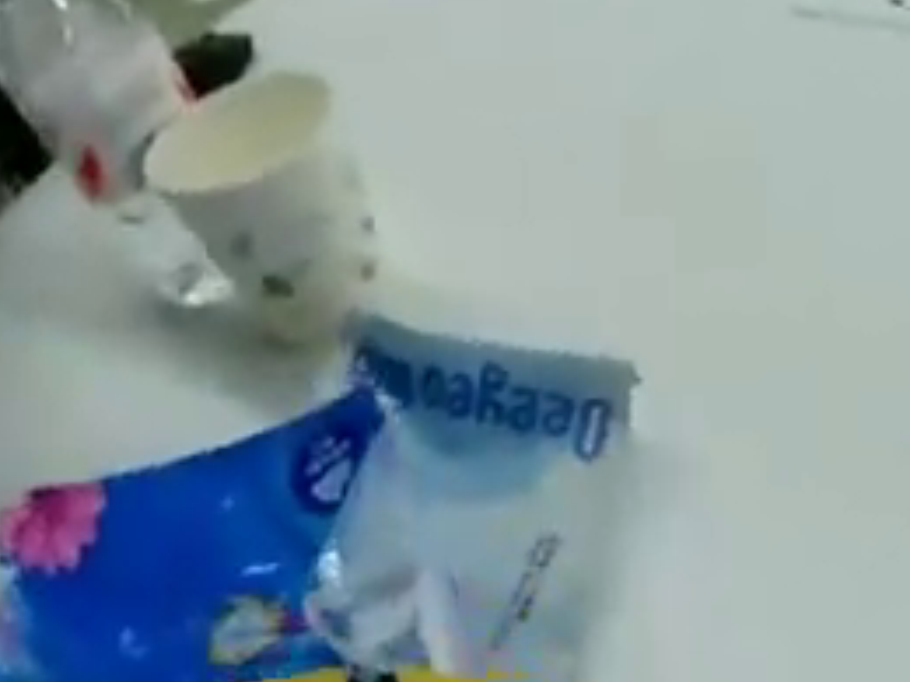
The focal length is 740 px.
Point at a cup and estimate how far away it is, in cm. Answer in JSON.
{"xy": [253, 173], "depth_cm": 21.2}
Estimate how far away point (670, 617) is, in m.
0.159
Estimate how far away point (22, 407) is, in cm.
32.1
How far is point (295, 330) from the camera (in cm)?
26.6
